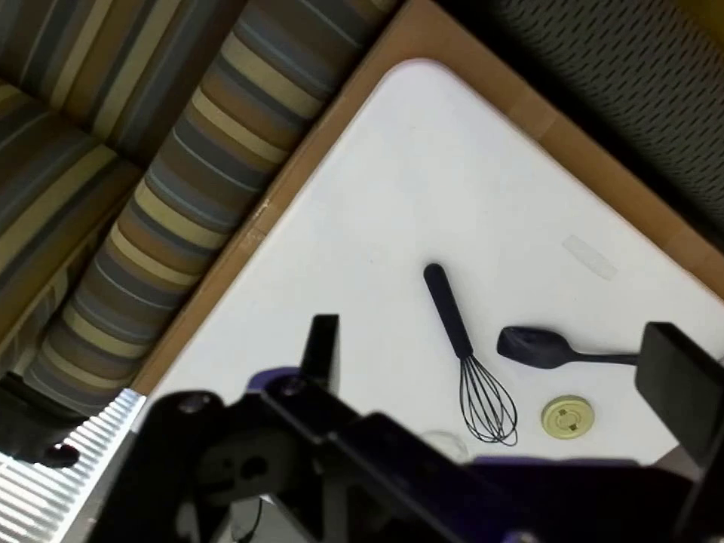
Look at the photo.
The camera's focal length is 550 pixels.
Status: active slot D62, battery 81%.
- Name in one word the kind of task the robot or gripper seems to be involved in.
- Manipulation
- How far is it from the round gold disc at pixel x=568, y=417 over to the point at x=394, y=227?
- 34.2 cm.
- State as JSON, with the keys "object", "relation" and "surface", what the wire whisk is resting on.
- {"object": "whisk", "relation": "on", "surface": "white tabletop"}
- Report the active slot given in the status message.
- Slot D62
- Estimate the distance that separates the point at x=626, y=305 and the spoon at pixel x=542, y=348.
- 10.9 cm.
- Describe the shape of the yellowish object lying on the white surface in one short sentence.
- It is round and flat, like a disc.
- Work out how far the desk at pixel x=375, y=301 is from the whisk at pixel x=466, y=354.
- 12.6 cm.
